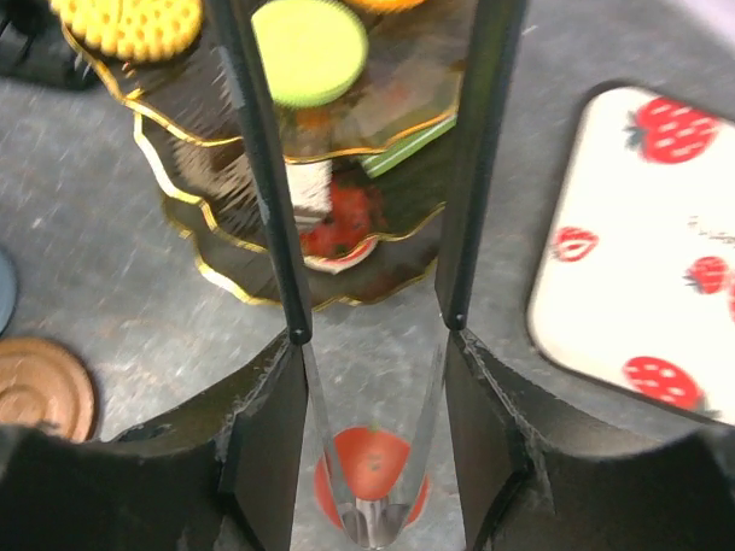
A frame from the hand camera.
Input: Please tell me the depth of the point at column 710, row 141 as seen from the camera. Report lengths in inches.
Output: 17.8 inches
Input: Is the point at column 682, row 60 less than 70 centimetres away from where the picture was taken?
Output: Yes
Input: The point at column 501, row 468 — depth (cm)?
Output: 8.2 centimetres
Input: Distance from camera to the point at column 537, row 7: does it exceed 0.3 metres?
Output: Yes
